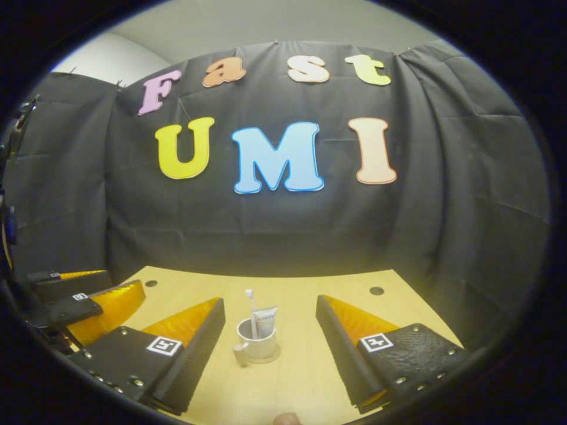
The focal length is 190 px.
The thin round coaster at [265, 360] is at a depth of 294 mm.
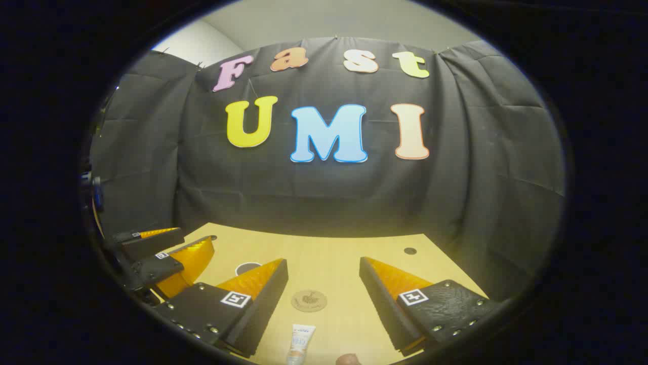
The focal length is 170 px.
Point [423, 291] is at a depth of 63 mm.
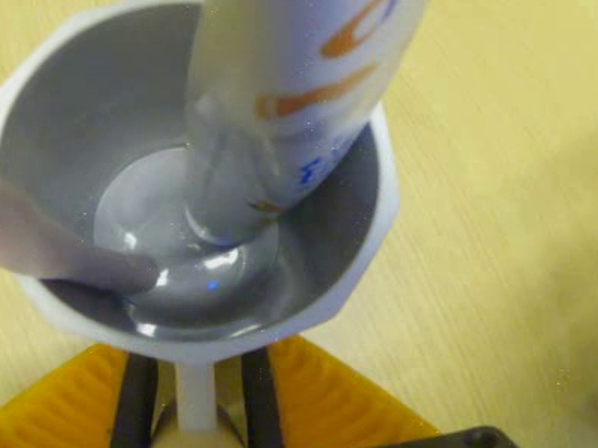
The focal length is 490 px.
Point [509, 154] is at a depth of 245 mm.
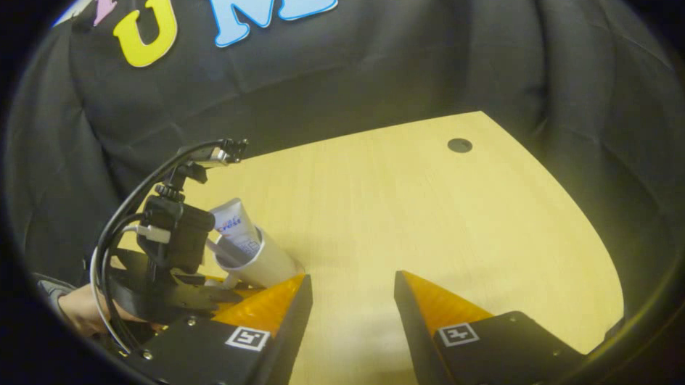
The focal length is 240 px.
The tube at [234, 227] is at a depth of 229 mm.
